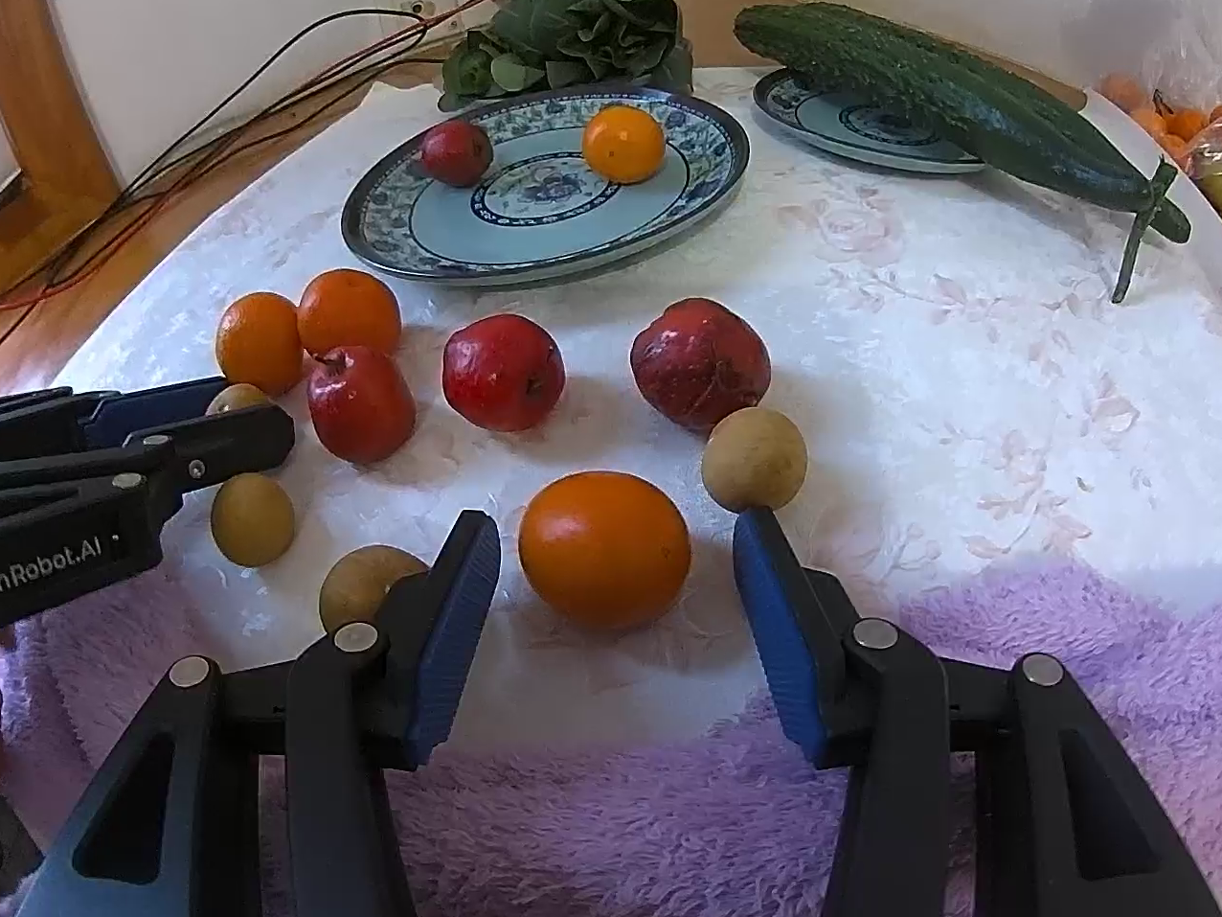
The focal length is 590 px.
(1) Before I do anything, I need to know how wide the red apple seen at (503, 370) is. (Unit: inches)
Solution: My estimate is 1.2 in.
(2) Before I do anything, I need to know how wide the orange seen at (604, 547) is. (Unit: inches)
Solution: My estimate is 1.2 in.
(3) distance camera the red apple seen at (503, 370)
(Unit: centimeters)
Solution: About 14.3 cm from the camera.
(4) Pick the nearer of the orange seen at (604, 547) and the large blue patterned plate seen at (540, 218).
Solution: The orange is nearer the lens.
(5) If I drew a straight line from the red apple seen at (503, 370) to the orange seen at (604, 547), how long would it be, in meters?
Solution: Around 0.059 m, point to point.
